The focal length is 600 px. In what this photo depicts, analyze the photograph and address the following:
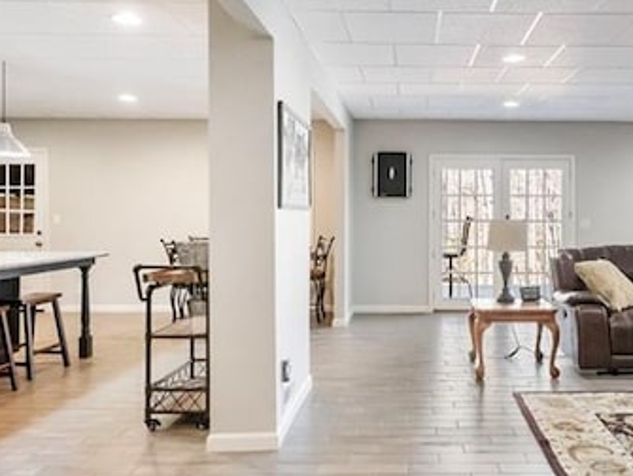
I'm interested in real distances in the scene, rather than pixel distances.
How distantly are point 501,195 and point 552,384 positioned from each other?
3.86m

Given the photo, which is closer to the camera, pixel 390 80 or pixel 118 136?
pixel 390 80

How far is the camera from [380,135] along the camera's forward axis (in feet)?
25.9

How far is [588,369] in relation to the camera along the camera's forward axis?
4579mm

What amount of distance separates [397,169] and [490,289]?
6.84 feet

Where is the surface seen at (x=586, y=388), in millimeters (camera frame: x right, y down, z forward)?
(1993, 1109, 4198)

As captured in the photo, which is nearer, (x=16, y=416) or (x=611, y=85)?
(x=16, y=416)

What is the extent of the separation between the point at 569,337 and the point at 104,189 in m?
6.31

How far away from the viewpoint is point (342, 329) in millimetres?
6860

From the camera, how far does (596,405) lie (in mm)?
3786

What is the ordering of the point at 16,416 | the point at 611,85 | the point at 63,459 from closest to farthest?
the point at 63,459 → the point at 16,416 → the point at 611,85

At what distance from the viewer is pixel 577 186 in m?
7.62

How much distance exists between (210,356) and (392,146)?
16.7ft

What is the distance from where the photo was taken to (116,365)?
5553 millimetres

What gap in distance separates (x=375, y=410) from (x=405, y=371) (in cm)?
103

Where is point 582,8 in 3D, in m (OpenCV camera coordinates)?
(1.63, -1.41, 3.39)

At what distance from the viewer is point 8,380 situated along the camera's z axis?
522 cm

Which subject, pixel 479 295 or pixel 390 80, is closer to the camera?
pixel 390 80

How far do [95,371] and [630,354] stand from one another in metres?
4.38

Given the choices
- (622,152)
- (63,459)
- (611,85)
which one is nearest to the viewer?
(63,459)

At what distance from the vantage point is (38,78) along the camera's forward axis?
6.08 meters

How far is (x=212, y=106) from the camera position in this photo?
3.36 m

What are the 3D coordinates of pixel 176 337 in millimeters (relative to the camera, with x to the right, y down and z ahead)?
(-796, 579, 3759)
